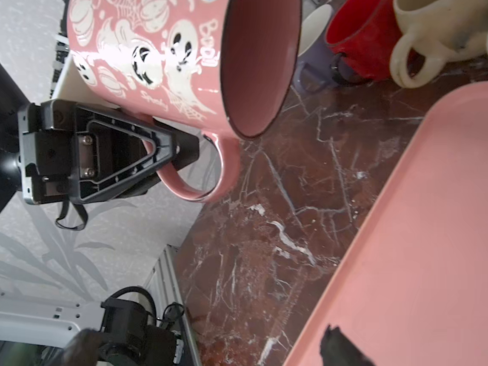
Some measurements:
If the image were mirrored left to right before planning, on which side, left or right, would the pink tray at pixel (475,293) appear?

Left.

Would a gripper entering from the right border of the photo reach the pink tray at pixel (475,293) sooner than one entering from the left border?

Yes.

